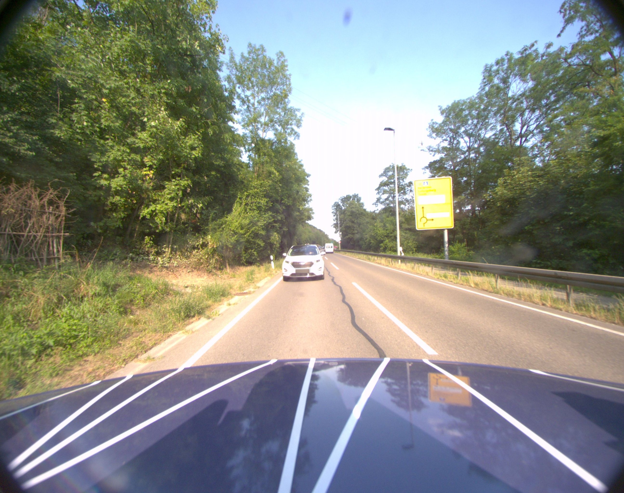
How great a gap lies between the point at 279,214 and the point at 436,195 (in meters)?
12.8

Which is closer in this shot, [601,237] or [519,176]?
[601,237]

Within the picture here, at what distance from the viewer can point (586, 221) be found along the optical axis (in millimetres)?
7444

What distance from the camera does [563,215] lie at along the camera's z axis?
331 inches

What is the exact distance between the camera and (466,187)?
73.6 feet

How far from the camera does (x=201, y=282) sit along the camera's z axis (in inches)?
387

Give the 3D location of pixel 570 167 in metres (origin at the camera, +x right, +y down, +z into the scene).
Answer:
(9.48, -2.98, 8.07)

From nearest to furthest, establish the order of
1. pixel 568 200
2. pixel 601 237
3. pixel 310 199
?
pixel 601 237
pixel 568 200
pixel 310 199

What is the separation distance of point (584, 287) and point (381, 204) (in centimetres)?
3763

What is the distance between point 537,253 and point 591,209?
3626mm

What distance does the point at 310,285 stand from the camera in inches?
370

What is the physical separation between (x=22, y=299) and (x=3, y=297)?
0.70 feet

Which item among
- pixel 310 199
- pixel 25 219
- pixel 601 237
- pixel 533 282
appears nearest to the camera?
pixel 25 219

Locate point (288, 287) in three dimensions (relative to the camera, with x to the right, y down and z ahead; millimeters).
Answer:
(-1033, 1631, 9243)

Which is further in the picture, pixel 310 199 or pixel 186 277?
pixel 310 199

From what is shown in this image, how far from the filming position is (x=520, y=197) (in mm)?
9501

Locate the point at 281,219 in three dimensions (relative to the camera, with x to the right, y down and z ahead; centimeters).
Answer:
(-301, -281, 2104)

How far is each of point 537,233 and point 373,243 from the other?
86.0ft

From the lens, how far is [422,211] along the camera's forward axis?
47.2ft

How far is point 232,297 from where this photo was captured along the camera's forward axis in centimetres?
768

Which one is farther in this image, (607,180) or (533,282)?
(607,180)

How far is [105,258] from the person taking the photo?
7.57m

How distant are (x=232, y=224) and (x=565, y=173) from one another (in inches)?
551
